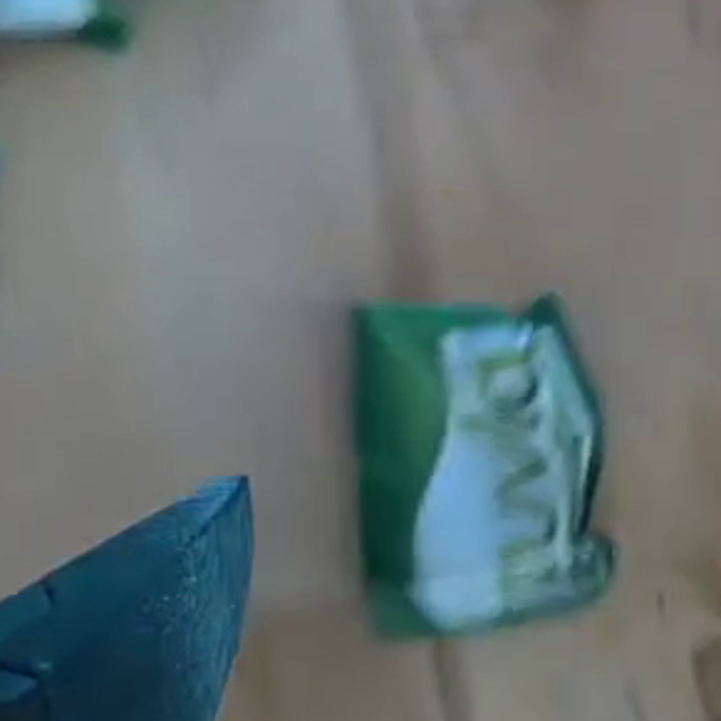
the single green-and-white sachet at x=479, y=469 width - 0.036 meters
